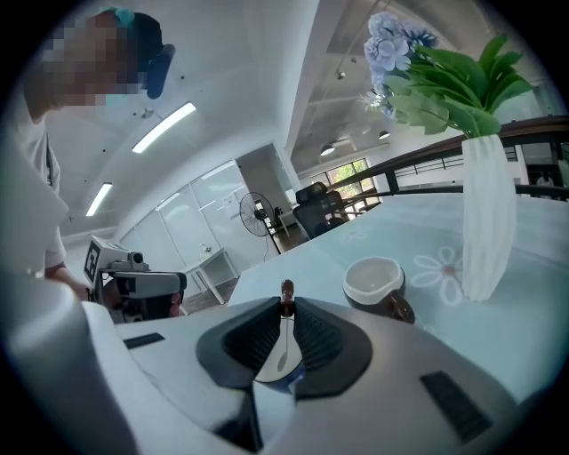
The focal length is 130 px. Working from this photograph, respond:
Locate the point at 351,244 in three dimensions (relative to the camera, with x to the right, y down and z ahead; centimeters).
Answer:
(22.4, 5.4, 43.4)

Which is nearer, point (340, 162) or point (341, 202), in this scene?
point (341, 202)

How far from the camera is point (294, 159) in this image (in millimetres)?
4698

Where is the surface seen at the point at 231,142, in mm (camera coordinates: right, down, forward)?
(-1164, -1839, 2449)

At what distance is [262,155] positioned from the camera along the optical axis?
302.7 cm

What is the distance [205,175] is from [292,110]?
213.0cm

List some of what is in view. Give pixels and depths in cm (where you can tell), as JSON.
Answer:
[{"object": "mug", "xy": [376, 279], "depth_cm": 19.9}, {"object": "spoon", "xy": [282, 363]}]

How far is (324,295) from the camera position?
28.1cm

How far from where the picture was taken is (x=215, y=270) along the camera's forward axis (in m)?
2.698

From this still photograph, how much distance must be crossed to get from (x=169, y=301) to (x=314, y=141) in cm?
575.1

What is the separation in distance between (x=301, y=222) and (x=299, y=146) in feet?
14.710

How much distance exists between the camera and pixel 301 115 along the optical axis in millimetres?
1685

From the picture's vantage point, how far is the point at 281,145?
2.570 metres

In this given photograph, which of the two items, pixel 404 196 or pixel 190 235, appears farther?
pixel 190 235

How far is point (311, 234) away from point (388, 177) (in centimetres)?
81.8

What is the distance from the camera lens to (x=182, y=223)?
8.497 ft

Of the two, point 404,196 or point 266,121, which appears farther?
point 266,121

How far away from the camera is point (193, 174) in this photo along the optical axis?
8.098 feet
